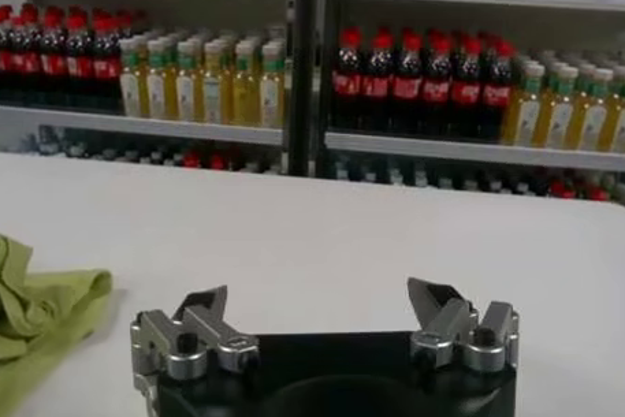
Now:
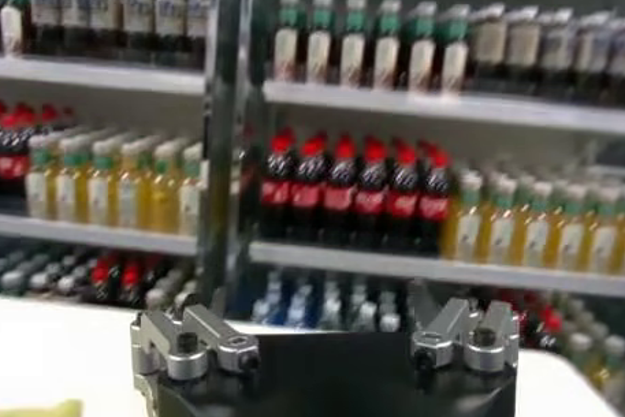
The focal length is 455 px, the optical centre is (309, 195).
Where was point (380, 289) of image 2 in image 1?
[439, 175]
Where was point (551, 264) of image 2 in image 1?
[606, 147]
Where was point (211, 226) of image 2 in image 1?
[291, 117]
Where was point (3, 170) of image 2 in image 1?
[99, 72]
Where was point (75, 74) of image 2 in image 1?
out of view
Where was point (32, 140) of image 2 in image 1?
[121, 42]
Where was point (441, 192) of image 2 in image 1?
[504, 80]
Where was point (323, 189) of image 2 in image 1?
[392, 80]
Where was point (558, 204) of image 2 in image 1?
[618, 89]
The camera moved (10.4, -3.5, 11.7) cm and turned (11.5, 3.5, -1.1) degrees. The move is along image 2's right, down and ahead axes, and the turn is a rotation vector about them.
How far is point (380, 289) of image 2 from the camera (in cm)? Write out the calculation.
Same point in image 1: (439, 175)
Lens distortion: small
Without the rotation = (439, 175) rotated by (-11.5, -3.5, 1.1) degrees = (410, 269)
Parallax in x = 410 - 380 = 30 px
Pixels from centre = 410 - 309 = 101 px
Depth = (focal length * move right - pixels from centre * move ahead) / parallax = (455 * 10.4 - 101 * 11.7) / 30 = (4732 - 1181.7) / 30 = 3550.3 / 30 = 118.3 cm
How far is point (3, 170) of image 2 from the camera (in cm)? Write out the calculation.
Same point in image 1: (99, 72)
Lens distortion: small
Without the rotation = (99, 72) rotated by (-11.5, -3.5, 1.1) degrees = (74, 160)
Parallax in x = 74 - 3 = 71 px
Pixels from centre = 74 - 309 = -235 px
Depth = (focal length * move right - pixels from centre * move ahead) / parallax = (455 * 10.4 - (-235) * 11.7) / 71 = (4732 - (-2749.5)) / 71 = 7481.5 / 71 = 105.4 cm
